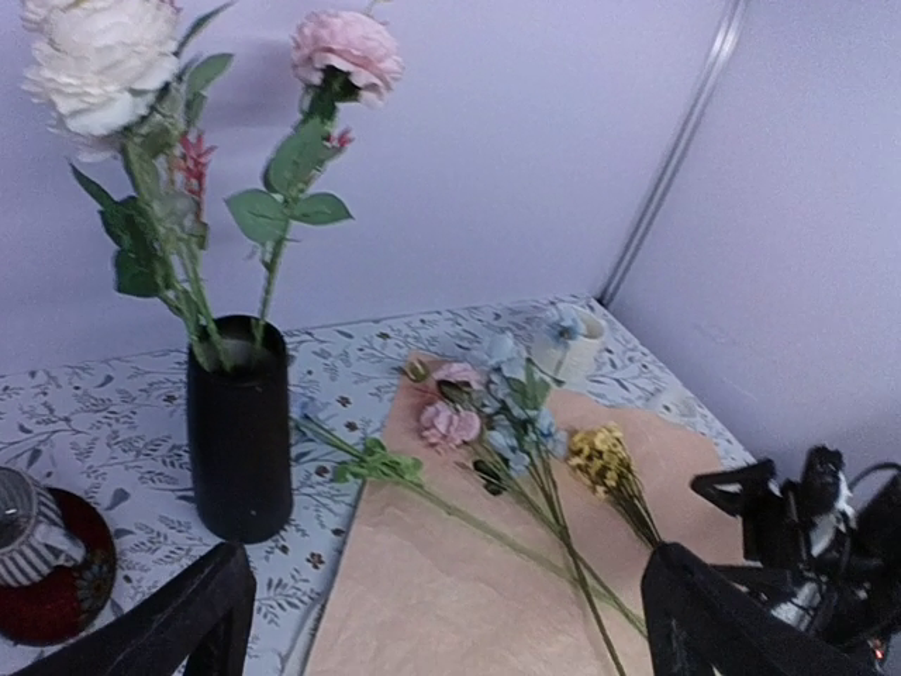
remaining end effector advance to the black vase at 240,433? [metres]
0.180m
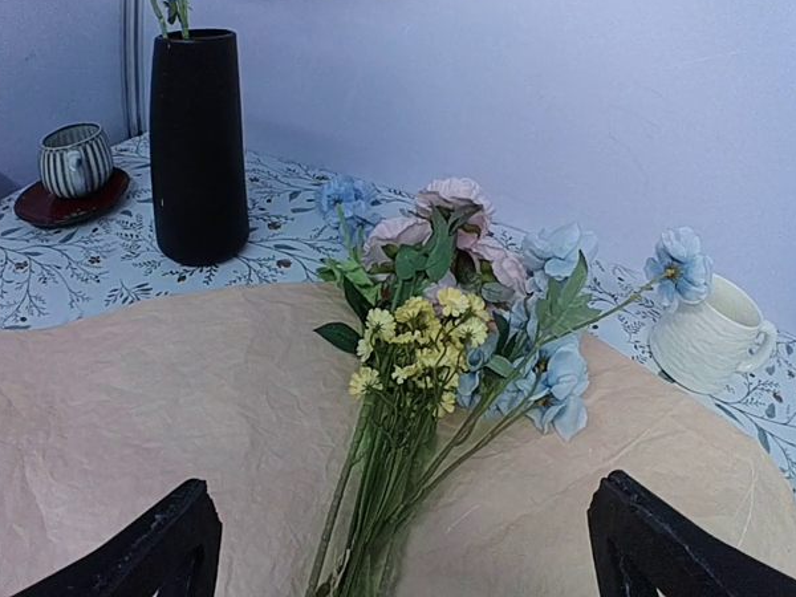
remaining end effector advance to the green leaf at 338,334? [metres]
0.202m
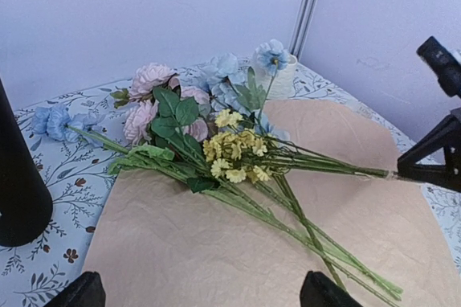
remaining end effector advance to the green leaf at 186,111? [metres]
0.284m
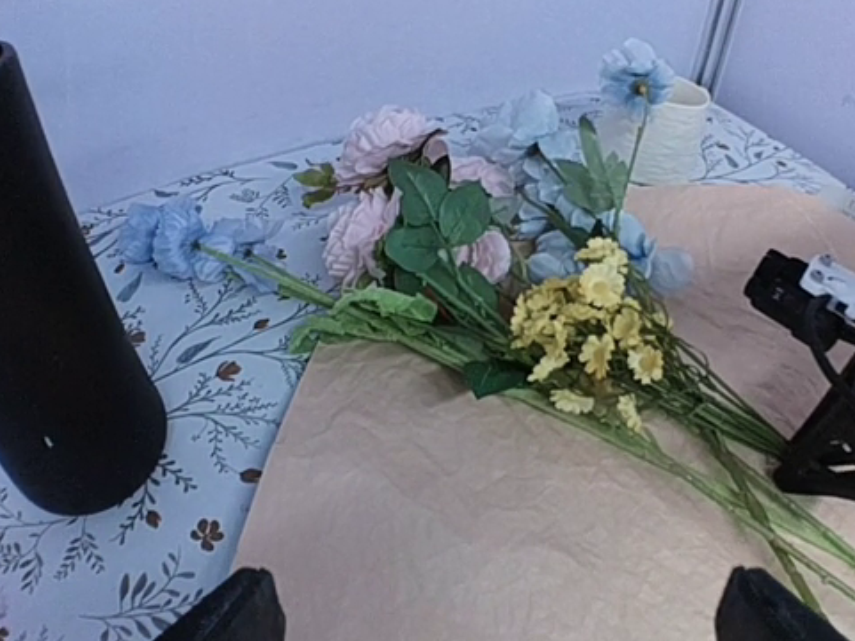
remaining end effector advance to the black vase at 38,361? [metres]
0.096m
